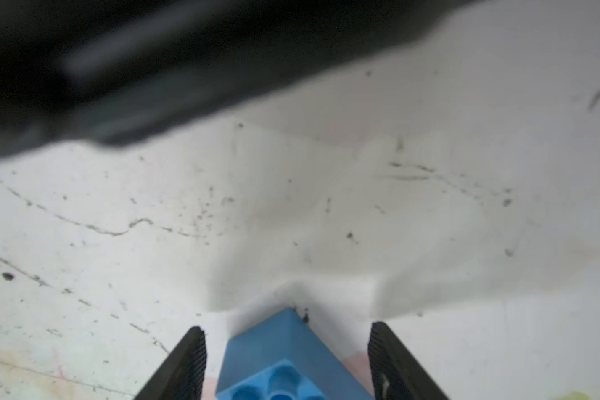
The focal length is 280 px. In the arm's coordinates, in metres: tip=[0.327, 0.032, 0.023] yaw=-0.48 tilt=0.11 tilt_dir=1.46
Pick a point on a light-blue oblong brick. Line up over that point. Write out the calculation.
Light-blue oblong brick: pixel (278, 367)
Where the gripper would land: (286, 340)
Error right in the picture ~ -0.002 m
Error up in the picture ~ -0.002 m
Picture right, in the arm's axes = (cos(yaw), sin(yaw)) = (cos(-0.48), sin(-0.48)) = (0.887, -0.462)
Picture up, in the arm's axes = (-sin(yaw), cos(yaw)) = (0.462, 0.887)
Move = error right * picture right + error up * picture up = -0.002 * (0.887, -0.462) + (-0.002) * (0.462, 0.887) = (-0.003, -0.001) m
Goal = tip + move = (0.327, 0.032) + (-0.003, -0.001) = (0.324, 0.031) m
Distance to move = sqrt((-0.003)**2 + (-0.001)**2) = 0.003 m
Lined up before the move (within 0.02 m)? 0.003 < 0.02, so yes
